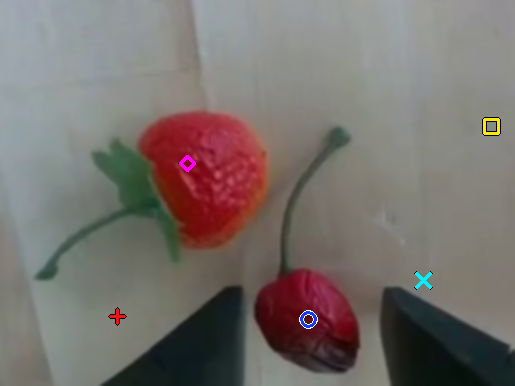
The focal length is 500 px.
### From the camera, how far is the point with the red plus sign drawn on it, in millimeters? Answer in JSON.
{"answer_mm": 112}

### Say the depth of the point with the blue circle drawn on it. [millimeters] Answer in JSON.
{"answer_mm": 94}

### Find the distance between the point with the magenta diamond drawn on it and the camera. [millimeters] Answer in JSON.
{"answer_mm": 90}

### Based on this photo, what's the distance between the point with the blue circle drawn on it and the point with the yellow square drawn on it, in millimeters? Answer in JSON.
{"answer_mm": 55}

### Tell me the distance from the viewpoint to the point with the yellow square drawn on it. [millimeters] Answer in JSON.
{"answer_mm": 102}

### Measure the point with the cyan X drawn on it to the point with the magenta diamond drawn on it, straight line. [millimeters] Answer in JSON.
{"answer_mm": 58}

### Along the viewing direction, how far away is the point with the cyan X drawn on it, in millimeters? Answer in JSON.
{"answer_mm": 108}

